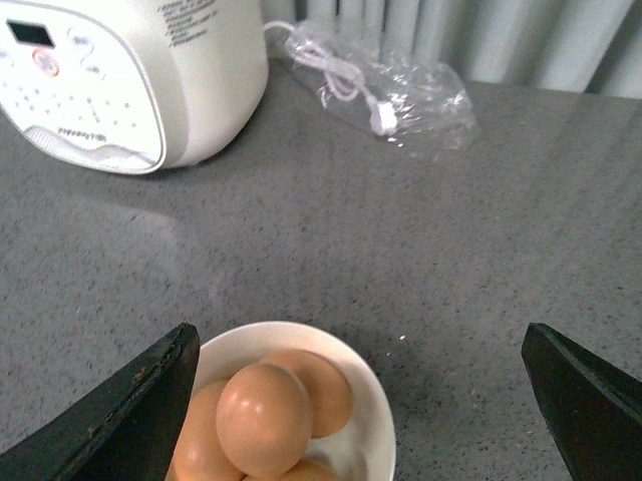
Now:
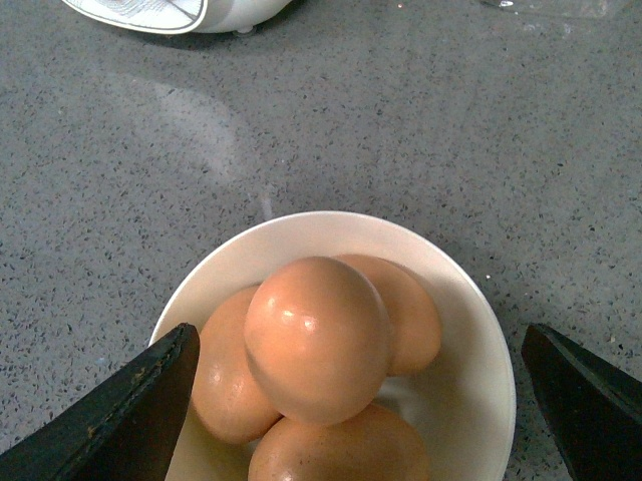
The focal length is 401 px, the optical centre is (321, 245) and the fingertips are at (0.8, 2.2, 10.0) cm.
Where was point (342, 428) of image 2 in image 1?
[285, 476]
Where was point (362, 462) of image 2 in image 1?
out of view
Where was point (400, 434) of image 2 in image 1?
[323, 476]
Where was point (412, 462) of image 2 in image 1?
out of view
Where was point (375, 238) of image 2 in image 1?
[304, 339]
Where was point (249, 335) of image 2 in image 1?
[218, 421]
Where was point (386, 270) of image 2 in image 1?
[311, 362]
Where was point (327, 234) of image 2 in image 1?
[268, 337]
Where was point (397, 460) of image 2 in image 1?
out of view
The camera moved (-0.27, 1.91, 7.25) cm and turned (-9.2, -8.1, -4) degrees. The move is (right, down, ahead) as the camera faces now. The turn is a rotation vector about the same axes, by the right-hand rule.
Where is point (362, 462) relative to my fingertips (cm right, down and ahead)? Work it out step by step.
In image 1: out of view, so can't triangulate
Estimated depth ≈ 11.6 cm
Right of the camera = (x - centre x) · depth / focal length = (362 - 321) · 11.6 / 401 = 1.2 cm
Down from the camera = (y - centre y) · depth / focal length = (462 - 245) · 11.6 / 401 = 6.3 cm
From the fingertips = (right, down, depth) - fingertips = (1.2, 6.3, 11.6) - (0.8, 2.2, 10.0) = (0.4, 4.1, 1.6) cm
Is that point where the fingertips would close? no
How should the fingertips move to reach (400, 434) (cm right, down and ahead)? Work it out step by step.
In image 1: (323, 476)
Lens distortion: small
Corrected for the turn = (323, 476) rotated by (9.2, 8.1, 4) degrees = (365, 400)
Parallax in x = 365 - 400 = -35 px
Pixels from centre = 365 - 321 = 44 px
Depth = (focal length · move right - pixels from centre · move ahead) / parallax = (401 · (-0.27) - 44 · 7.25) / (-35) = (-108.27 - 319) / (-35) = -427.27 / (-35) = 12.2 cm
Right of the camera = (x - centre x) · depth / focal length = (400 - 321) · 12.2 / 401 = 2.4 cm
Down from the camera = (y - centre y) · depth / focal length = (434 - 245) · 12.2 / 401 = 5.8 cm
From the fingertips = (right, down, depth) - fingertips = (2.4, 5.8, 12.2) - (0.8, 2.2, 10.0) = (1.6, 3.6, 2.2) cm
Is that point where the fingertips would close? no
